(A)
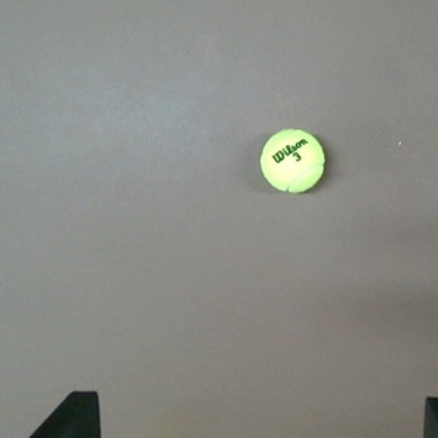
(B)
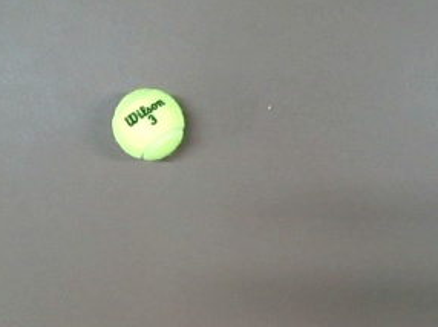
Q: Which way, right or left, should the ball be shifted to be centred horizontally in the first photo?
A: left
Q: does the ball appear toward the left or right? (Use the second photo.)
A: left
